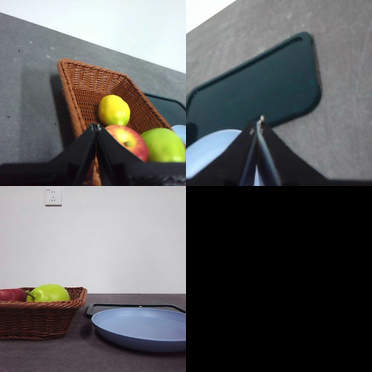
Work out how much the end effector should move sideways and vertically to point at the plate at (202, 156). Answer in a sentence.
Centering the claw on the plate at (202, 156) means moving it 0.071 m to the left and 0.148 m down.

How far in front of the end effector tip, along its axis, is the plate at (202, 156)? Answer in a sentence.
The approach-axis offset between the TCP and the plate at (202, 156) is 0.178 m.

Along the tool's pointing axis, how far past the tip is the black tray at (258, 84)? Answer in a sentence.
Measured along the approach axis, the fingertips are short of the black tray at (258, 84) by 0.261 m.

